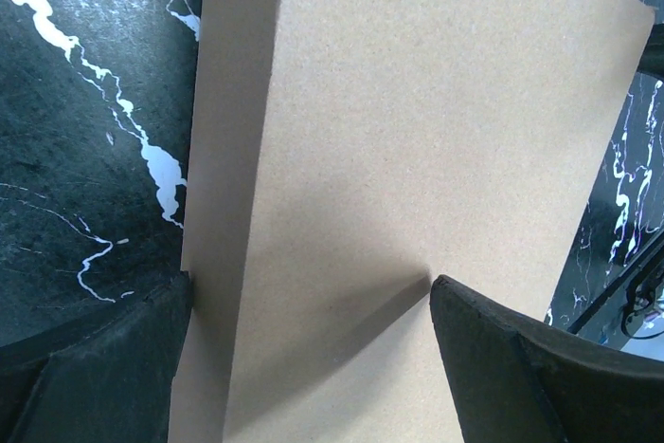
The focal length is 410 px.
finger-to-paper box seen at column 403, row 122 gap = 0.064 meters
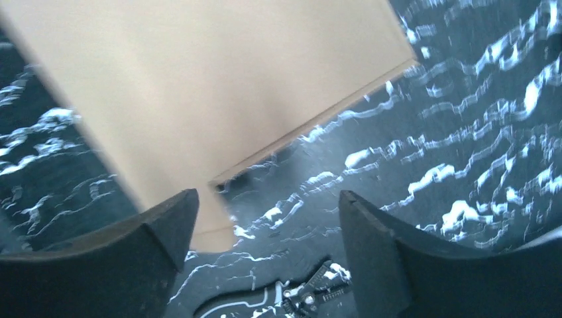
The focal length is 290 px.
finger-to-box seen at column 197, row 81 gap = 0.129 meters
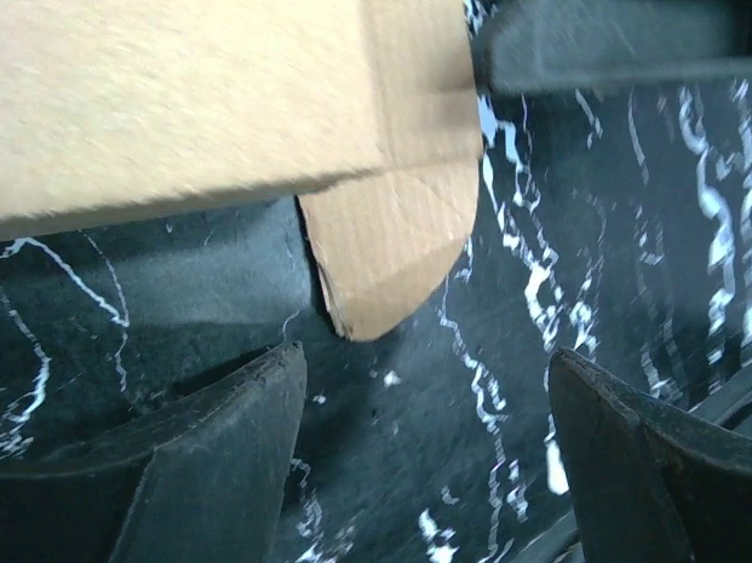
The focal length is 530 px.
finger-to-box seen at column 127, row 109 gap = 0.096 meters
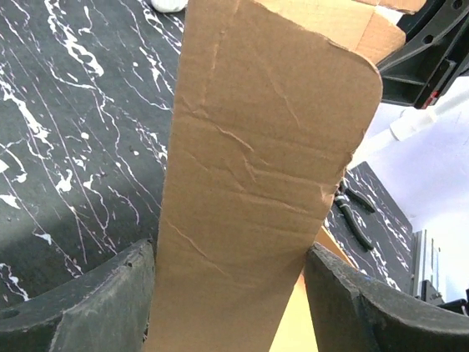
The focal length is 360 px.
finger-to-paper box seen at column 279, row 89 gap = 0.068 meters
